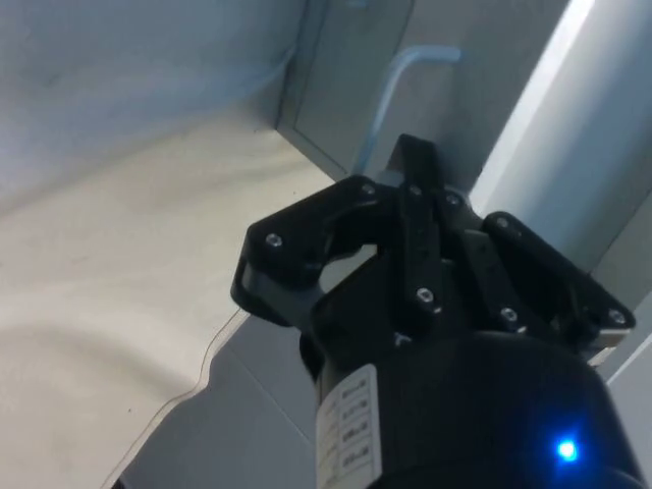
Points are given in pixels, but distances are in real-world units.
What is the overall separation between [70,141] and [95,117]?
23 mm

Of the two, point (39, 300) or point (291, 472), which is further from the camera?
point (291, 472)

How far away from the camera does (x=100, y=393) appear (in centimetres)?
64.5

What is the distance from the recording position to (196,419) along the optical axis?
1537 millimetres

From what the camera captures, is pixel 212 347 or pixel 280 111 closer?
pixel 280 111

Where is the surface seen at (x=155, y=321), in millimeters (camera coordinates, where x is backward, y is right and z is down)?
(-628, -175, 67)

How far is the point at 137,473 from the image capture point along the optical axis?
1.703 metres

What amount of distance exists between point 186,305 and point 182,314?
0.012 meters

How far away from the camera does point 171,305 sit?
0.629m

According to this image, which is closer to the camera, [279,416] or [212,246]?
[212,246]

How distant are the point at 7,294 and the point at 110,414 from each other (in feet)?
0.827

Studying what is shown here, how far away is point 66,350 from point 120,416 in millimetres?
165

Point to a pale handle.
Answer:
(388,89)

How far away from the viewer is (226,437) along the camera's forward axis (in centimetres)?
148.2

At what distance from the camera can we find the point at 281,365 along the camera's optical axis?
4.453 feet

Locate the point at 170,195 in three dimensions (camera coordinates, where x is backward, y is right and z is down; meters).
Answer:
(-0.526, -0.133, -0.051)

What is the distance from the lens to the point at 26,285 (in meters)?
0.484

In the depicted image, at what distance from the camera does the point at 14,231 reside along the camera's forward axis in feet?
1.453
